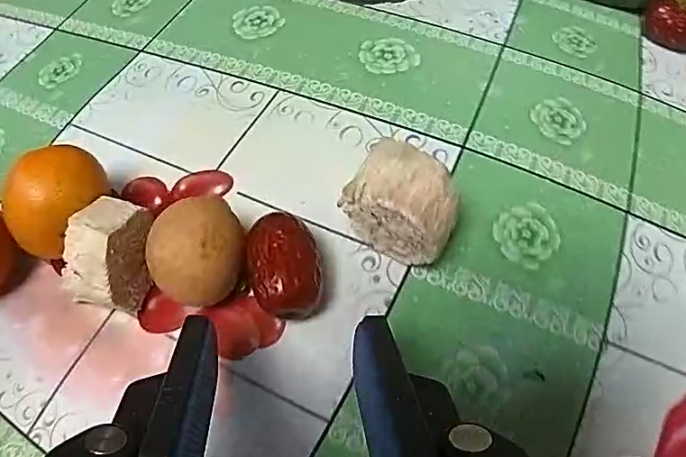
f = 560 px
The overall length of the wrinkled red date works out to 1.0 in.
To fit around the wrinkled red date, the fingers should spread 0.7 in.
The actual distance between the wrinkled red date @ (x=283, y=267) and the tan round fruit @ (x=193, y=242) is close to 0.9 in.
